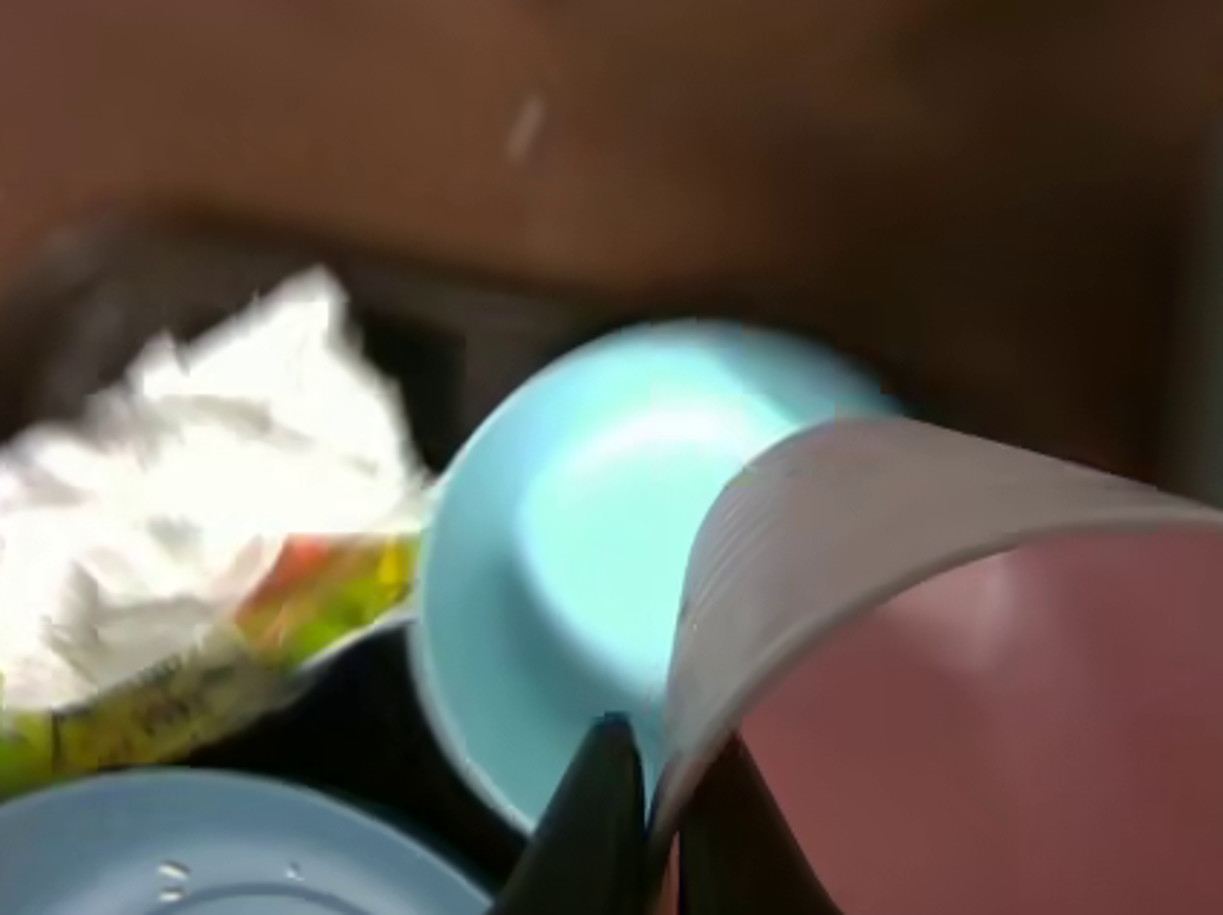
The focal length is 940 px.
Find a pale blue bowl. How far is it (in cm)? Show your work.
Position in the image: (579, 551)
Edges: (458, 771), (744, 329)
Span in the image = sqrt((744 - 458)^2 + (771 - 329)^2) = 526 px
Real span: about 11.6 cm
Depth = focal length * real span / span in the image = 940 * 11.6 / 526 = 20.7 cm
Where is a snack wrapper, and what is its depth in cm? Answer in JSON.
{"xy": [165, 694], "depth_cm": 23.8}
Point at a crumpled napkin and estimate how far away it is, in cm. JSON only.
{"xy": [194, 496], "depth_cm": 22.5}
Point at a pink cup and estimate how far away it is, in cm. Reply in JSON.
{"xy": [1083, 712], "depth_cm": 12.5}
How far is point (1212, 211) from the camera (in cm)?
26.8
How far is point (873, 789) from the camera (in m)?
0.13
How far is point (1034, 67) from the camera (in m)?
0.27
